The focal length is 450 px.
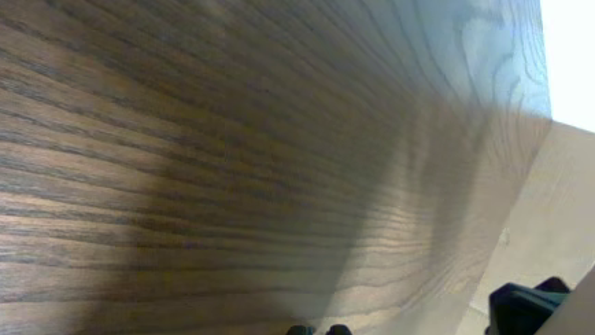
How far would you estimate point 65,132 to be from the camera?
0.373 feet

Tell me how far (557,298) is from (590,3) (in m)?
0.339

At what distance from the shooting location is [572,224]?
0.818 m

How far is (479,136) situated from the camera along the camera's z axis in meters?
0.445

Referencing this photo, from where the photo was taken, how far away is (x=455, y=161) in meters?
0.408

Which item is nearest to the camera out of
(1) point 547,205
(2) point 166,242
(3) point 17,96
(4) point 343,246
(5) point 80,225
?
(3) point 17,96

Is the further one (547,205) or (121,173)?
(547,205)

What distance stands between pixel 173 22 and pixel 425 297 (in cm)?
47.9

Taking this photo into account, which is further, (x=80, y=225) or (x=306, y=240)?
(x=306, y=240)

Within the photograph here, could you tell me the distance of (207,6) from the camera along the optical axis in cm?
13.4

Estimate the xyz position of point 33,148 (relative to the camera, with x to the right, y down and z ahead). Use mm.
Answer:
(-63, -4, 109)

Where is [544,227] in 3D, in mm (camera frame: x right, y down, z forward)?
(483, 117, 840)

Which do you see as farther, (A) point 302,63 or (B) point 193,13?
(A) point 302,63

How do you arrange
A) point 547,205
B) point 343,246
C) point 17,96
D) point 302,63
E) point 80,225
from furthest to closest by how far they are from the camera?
1. point 547,205
2. point 343,246
3. point 302,63
4. point 80,225
5. point 17,96

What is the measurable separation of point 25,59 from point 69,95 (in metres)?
0.013

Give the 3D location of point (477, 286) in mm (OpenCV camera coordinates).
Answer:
(368, 242, 880)

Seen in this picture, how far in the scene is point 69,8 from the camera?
0.105 meters

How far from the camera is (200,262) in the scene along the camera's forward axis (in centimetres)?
17.3

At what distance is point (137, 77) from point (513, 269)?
0.900 metres

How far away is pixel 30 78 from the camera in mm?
103

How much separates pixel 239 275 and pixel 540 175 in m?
0.831

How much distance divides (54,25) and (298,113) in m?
0.102

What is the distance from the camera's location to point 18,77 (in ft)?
0.332
